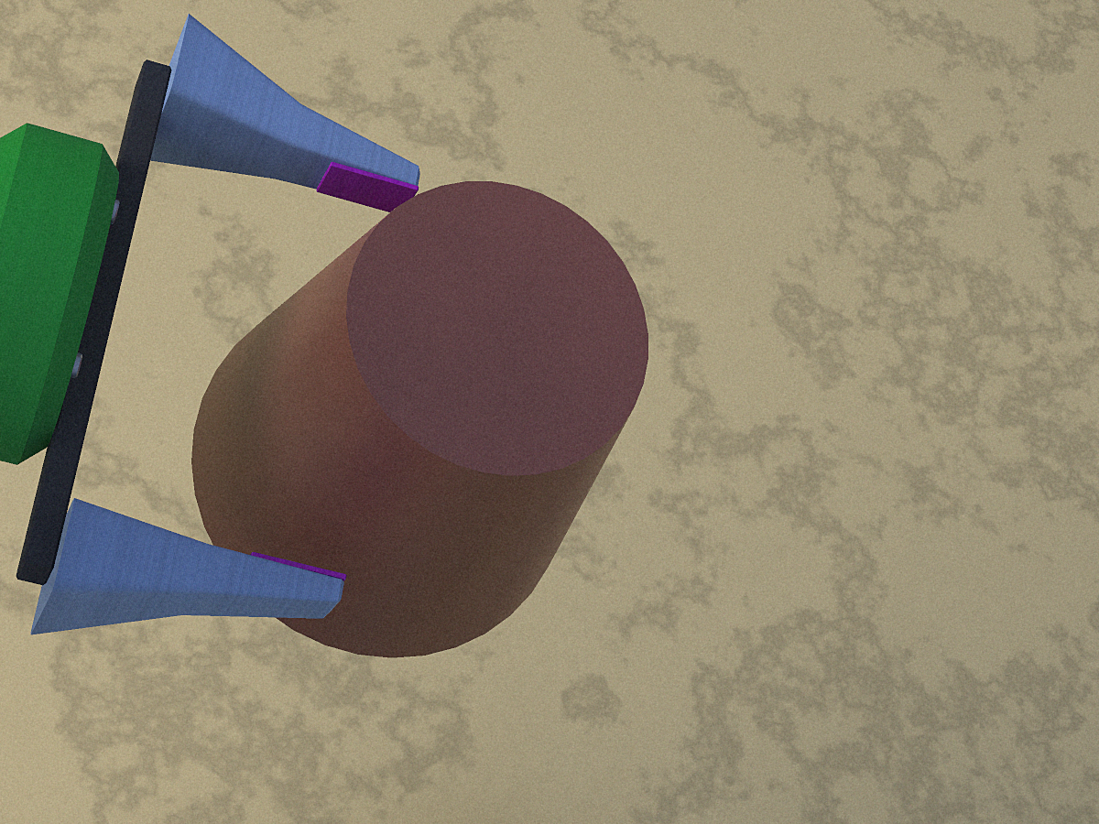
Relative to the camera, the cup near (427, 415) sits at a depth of 17.8 inches.
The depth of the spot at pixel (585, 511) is 34.1 inches.
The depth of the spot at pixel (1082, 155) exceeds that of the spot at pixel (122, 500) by 8.4 inches.
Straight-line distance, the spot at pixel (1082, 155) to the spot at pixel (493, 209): 24.1 inches.
